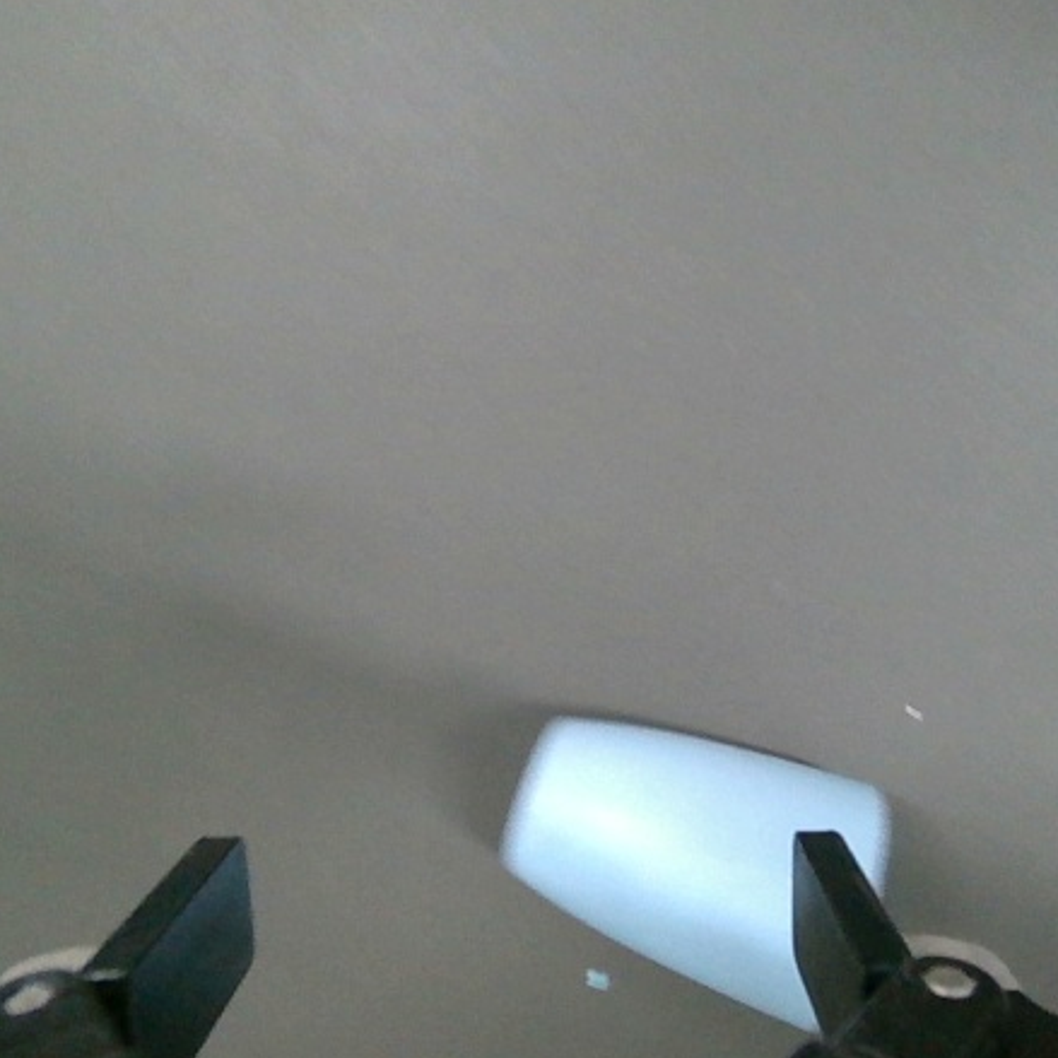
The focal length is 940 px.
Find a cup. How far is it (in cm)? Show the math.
Position in the image: (690, 863)
Edges: (652, 958), (737, 746)
Apparent span = √((737 − 652)² + (958 − 746)²) = 228 px
Physical span ≈ 7.5 cm
Distance from the camera = focal length × physical span ÷ apparent span = 940 × 7.5 ÷ 228 = 30.9 cm
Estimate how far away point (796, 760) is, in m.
0.326
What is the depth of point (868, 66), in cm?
29.8
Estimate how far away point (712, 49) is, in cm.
30.2
